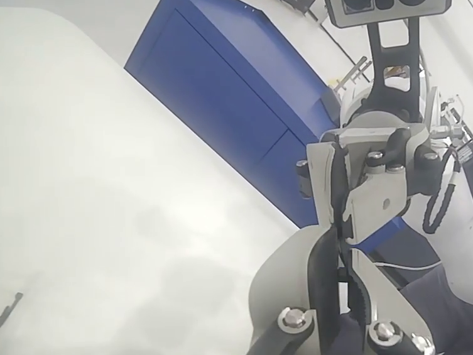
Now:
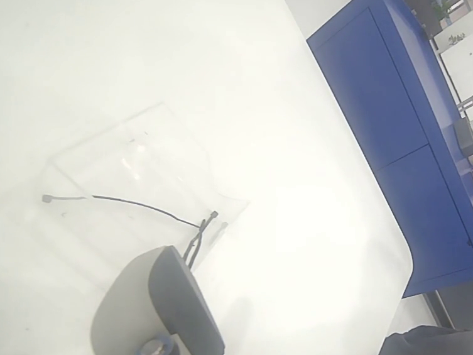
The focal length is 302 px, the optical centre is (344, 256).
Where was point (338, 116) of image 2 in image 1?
[181, 130]
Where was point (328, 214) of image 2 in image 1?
[185, 239]
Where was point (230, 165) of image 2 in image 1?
[31, 235]
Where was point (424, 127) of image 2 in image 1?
[278, 114]
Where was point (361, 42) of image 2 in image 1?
[182, 46]
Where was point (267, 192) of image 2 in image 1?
[91, 245]
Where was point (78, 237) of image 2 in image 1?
out of view
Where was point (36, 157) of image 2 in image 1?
out of view
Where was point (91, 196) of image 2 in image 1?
out of view
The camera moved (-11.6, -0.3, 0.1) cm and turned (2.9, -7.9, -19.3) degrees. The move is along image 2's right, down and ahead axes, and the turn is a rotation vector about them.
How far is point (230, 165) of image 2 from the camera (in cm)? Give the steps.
Same point in image 1: (31, 235)
Lens distortion: too large to triangulate
Depth by eye ≈ 29.5 cm
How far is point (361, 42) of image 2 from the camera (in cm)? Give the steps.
Same point in image 1: (182, 46)
Lens distortion: too large to triangulate
Depth by eye ≈ 57.2 cm
